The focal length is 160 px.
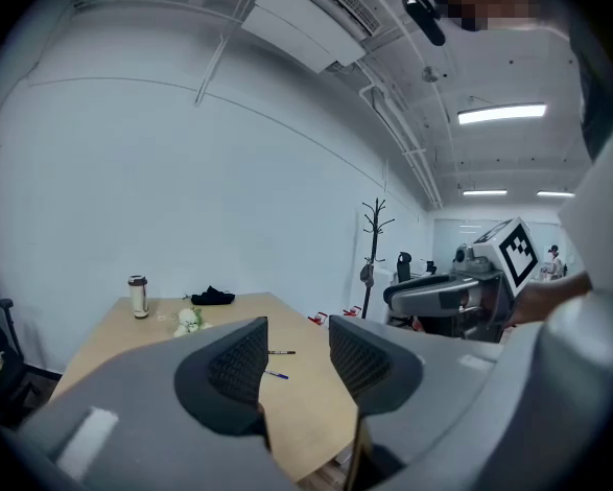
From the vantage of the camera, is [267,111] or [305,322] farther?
[267,111]

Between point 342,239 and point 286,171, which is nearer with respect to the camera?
point 286,171

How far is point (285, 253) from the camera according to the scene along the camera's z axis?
1.276 meters

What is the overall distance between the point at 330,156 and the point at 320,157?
178mm

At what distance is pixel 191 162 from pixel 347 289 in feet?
6.328

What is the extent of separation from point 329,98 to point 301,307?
2478 millimetres

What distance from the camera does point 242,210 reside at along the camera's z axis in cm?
103.0

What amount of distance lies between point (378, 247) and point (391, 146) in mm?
2225

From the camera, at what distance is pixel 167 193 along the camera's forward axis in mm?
714

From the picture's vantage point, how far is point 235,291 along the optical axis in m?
1.019

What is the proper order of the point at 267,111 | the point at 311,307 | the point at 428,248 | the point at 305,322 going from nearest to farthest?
the point at 305,322 < the point at 267,111 < the point at 311,307 < the point at 428,248

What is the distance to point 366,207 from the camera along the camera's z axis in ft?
6.796

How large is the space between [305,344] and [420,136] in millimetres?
3990

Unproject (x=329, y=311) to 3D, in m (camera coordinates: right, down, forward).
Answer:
(0.253, 0.729, 1.648)

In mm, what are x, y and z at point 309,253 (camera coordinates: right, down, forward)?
(28, 72, 1443)

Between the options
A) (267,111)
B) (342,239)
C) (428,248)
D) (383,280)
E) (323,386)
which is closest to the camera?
(323,386)

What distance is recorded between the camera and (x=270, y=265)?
3.919 feet

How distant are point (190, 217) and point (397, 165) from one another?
12.282 feet

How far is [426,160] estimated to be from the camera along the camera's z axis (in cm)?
231.4

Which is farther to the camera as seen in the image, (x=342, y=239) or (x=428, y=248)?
(x=428, y=248)

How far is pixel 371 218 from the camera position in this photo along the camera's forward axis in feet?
6.981

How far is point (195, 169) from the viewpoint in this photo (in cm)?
80.5

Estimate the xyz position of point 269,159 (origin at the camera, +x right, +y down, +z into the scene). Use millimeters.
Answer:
(-287, -683, 1134)
